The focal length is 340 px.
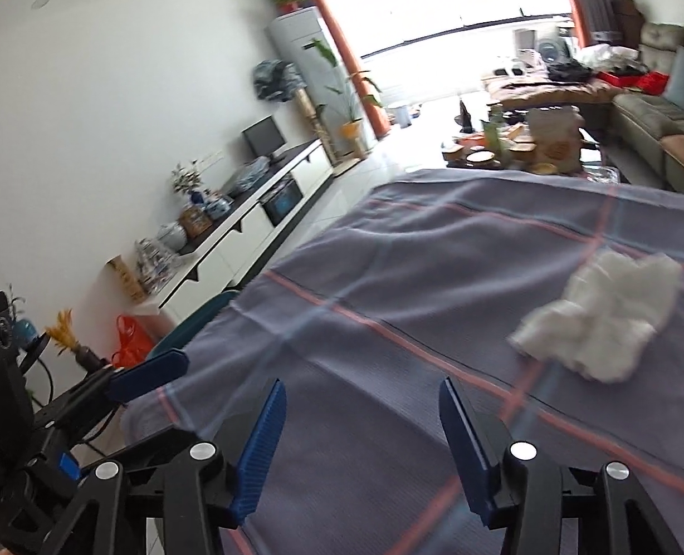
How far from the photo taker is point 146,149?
178.5 cm

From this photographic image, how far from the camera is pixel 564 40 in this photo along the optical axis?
8.163ft

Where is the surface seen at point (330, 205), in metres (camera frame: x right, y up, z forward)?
(-0.091, 0.539, 2.514)

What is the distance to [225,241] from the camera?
1882 millimetres

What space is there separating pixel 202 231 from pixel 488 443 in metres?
2.06

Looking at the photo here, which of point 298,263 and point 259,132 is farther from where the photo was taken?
point 259,132

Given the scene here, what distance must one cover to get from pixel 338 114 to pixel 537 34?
2.35 metres

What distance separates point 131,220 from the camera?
169.7 centimetres

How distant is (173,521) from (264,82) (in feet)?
10.64

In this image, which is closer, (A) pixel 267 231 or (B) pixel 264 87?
(A) pixel 267 231

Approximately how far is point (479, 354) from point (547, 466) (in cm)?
12.4

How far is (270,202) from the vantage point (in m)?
2.20

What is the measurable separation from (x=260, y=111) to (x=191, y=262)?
5.496ft

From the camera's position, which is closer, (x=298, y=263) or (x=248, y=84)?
(x=298, y=263)

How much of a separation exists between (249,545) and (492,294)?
21.0 centimetres

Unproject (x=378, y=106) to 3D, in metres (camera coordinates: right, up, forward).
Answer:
(0.365, 1.815, 3.290)

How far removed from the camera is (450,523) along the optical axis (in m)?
0.11

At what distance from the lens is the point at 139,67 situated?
168.9 centimetres

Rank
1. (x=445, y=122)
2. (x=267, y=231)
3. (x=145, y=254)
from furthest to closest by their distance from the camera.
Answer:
(x=445, y=122), (x=267, y=231), (x=145, y=254)

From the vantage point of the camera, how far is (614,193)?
0.716ft

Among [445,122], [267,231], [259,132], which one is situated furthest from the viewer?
[445,122]

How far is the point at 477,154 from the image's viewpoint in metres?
0.98

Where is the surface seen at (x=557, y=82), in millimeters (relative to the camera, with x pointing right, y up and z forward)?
(1439, 1371, 1711)
